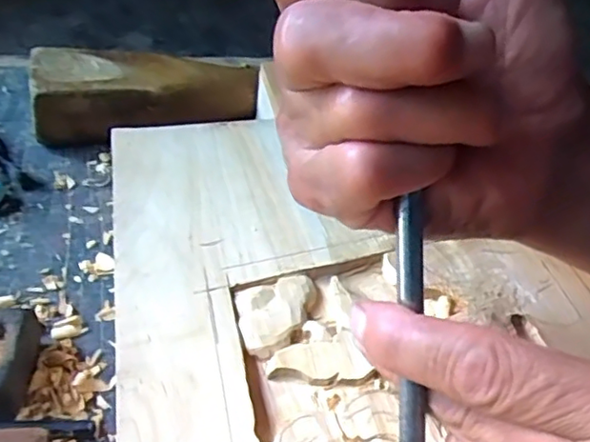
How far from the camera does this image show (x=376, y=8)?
0.506 feet

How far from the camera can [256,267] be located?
29.0cm

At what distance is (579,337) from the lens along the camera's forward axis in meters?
0.284

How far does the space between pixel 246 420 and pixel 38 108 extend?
27.1cm

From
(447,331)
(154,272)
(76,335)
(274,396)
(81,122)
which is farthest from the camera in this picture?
(81,122)

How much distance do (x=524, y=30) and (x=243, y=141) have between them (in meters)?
0.208

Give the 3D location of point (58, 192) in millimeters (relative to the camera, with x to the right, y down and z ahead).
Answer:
(-153, -18, 394)

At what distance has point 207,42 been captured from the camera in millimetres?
1756

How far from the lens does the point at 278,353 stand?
10.12 inches

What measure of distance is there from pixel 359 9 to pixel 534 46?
6.5cm

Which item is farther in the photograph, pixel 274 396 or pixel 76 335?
pixel 76 335

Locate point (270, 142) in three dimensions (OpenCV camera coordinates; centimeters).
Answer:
(-1.5, -4.8, 37.3)

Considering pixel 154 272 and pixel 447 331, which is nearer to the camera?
pixel 447 331

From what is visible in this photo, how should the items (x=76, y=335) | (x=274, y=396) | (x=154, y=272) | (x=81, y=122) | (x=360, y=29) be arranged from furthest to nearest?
(x=81, y=122) > (x=76, y=335) > (x=154, y=272) > (x=274, y=396) > (x=360, y=29)

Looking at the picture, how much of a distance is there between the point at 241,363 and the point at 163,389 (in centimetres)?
3.3

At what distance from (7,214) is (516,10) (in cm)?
31.4

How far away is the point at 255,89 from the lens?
18.03 inches

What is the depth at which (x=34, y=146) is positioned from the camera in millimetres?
427

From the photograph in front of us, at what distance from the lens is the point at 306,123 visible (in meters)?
0.186

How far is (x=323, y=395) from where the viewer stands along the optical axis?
0.251 m

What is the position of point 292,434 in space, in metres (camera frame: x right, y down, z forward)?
(-0.001, 0.080, 0.229)

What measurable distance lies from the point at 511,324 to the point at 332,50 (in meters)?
0.182

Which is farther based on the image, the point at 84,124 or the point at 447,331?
the point at 84,124
